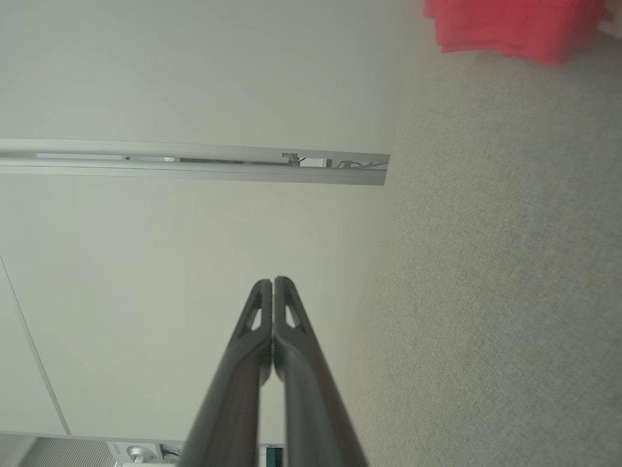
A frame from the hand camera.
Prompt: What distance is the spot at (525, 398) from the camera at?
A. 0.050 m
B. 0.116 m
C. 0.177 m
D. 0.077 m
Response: C. 0.177 m

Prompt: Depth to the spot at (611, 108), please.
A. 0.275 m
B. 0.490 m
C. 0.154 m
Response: C. 0.154 m

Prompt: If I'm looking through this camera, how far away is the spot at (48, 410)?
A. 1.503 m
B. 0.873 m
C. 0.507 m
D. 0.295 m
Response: B. 0.873 m

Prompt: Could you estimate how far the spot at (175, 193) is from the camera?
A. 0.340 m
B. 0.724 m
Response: B. 0.724 m

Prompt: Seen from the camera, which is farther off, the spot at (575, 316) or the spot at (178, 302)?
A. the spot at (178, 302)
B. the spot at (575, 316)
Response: A. the spot at (178, 302)

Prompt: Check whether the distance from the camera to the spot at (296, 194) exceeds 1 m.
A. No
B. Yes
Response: A. No

